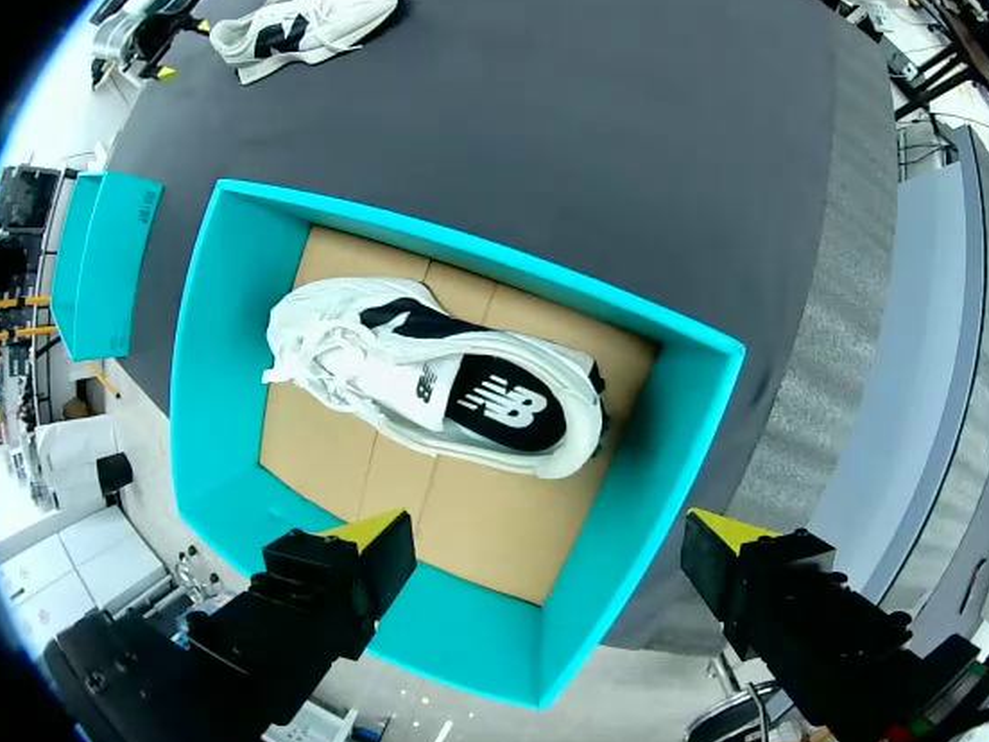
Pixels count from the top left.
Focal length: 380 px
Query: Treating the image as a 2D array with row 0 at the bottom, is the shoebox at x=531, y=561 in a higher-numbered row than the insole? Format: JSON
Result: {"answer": "no"}
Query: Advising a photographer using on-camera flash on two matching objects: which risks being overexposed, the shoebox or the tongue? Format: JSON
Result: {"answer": "the tongue"}
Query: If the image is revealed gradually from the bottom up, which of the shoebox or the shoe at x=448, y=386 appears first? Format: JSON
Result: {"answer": "the shoebox"}
